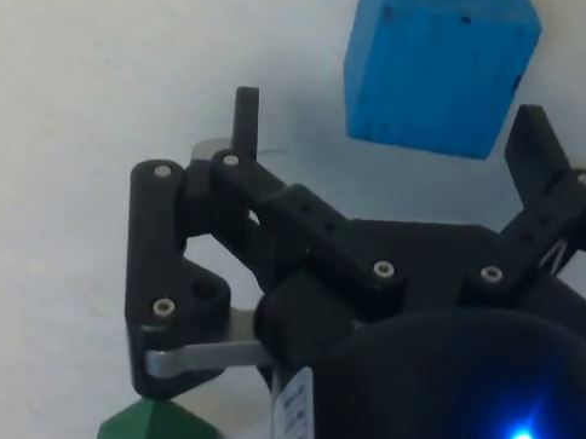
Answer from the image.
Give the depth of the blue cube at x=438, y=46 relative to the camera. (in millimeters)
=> 219
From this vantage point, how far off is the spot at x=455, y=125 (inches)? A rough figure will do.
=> 9
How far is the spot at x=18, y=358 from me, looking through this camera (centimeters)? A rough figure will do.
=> 40
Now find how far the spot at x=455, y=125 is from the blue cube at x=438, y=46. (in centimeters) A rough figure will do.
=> 3
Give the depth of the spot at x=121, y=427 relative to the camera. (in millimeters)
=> 414
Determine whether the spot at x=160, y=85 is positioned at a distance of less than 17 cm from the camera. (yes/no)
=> No
